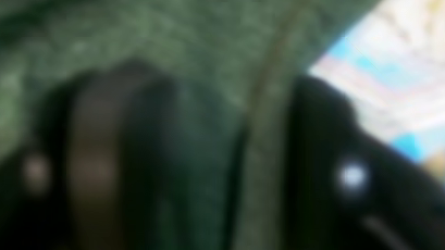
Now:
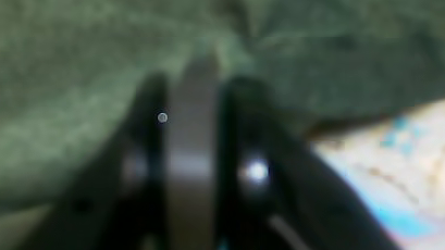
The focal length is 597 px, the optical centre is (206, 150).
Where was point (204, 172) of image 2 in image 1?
moved
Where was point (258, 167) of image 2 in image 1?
on the gripper
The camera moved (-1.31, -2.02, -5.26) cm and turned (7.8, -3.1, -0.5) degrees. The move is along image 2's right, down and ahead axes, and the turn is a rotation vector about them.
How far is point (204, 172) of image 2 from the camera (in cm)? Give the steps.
In image 1: it moved, so can't triangulate
Depth by eye ≈ 9.1 cm
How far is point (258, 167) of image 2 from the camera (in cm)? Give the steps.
In image 1: it moves with the camera, so can't triangulate
Depth by eye ≈ 9.2 cm
